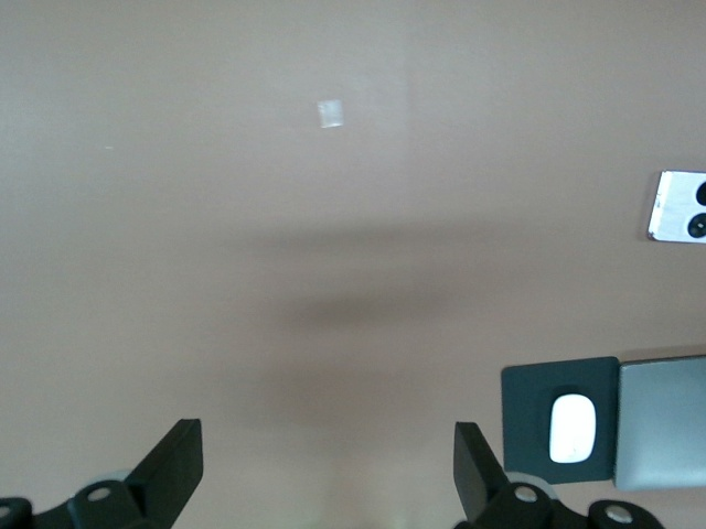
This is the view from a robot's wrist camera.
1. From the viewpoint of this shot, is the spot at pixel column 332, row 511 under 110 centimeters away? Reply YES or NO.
YES.
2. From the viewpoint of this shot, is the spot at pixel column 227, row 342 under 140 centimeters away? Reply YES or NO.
YES.
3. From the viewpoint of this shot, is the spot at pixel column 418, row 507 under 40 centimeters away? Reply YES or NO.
NO.
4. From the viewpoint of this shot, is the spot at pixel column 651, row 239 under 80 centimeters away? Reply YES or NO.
YES.
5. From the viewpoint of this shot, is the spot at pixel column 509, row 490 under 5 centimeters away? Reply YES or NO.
NO.
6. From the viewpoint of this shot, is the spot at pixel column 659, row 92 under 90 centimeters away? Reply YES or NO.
YES.
